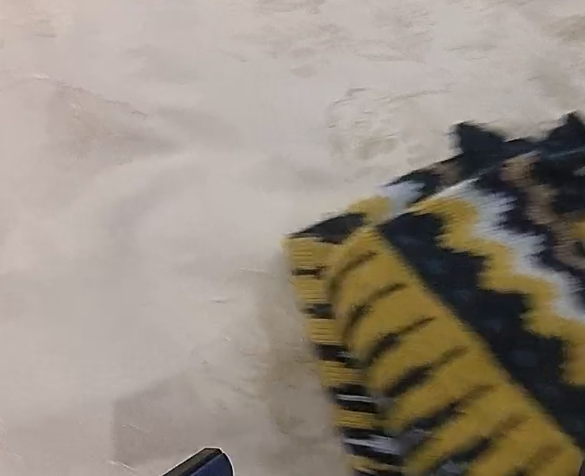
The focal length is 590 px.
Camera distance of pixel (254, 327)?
0.182 meters
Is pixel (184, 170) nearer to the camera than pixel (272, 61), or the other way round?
pixel (184, 170)
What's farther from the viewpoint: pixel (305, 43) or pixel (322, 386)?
pixel (305, 43)
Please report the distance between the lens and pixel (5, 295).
0.182 meters
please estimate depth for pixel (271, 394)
0.170 meters
